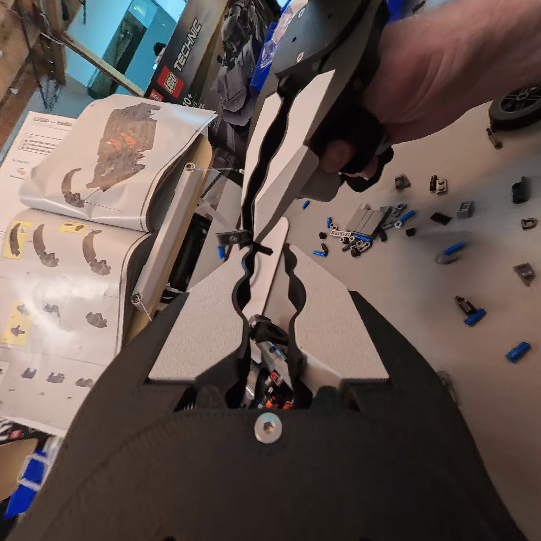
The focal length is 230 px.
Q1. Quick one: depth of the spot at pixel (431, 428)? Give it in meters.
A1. 0.052 meters

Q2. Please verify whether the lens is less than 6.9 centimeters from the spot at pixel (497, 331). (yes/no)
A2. no

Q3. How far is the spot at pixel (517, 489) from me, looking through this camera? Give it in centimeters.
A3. 14.1 centimeters

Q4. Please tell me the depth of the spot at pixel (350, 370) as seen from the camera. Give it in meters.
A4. 0.065 meters

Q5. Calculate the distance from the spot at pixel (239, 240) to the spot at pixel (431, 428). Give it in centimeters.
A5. 12.8 centimeters

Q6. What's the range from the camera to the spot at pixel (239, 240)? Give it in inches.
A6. 6.0 inches

